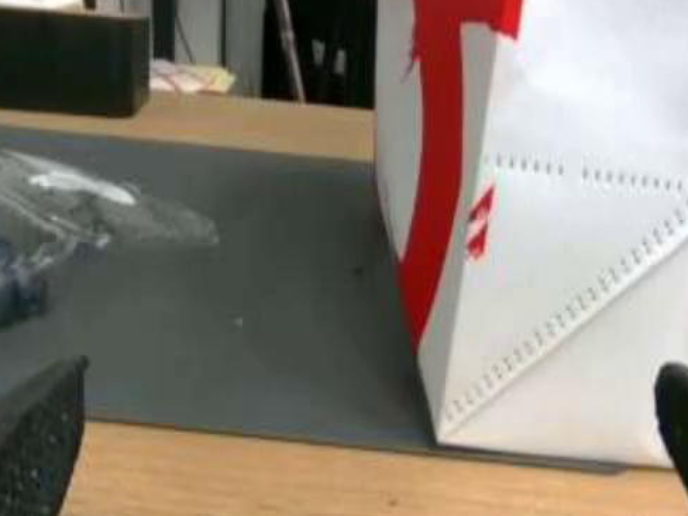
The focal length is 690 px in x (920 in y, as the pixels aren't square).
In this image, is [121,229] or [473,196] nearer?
[473,196]

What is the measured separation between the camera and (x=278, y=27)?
2.657 metres

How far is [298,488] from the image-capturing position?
264mm

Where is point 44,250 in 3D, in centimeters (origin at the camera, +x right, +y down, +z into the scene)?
(-15.6, -0.3, 35.0)

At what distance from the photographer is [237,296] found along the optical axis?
40.1 centimetres

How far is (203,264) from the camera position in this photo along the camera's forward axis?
1.428 ft

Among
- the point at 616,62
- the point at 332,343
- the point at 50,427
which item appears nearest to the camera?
the point at 50,427

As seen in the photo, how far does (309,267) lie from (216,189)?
0.482 feet

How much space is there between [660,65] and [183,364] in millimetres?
225

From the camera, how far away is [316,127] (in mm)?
769

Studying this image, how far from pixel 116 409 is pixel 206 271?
0.139 meters

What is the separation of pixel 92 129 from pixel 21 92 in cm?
9.5

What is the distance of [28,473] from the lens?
97 millimetres

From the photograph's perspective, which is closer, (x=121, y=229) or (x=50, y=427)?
(x=50, y=427)

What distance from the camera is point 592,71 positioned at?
0.245m

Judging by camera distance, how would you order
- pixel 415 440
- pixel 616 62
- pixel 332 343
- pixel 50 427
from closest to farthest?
pixel 50 427 → pixel 616 62 → pixel 415 440 → pixel 332 343

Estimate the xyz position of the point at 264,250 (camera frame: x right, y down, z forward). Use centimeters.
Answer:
(-5.4, -0.3, 46.2)

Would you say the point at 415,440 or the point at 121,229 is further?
the point at 121,229

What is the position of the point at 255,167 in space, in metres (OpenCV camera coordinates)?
(-0.080, -0.059, 0.621)

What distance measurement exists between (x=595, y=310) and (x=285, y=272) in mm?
215

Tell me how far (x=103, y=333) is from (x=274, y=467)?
129mm

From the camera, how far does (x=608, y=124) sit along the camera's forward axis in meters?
0.250

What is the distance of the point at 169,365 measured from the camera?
331 mm
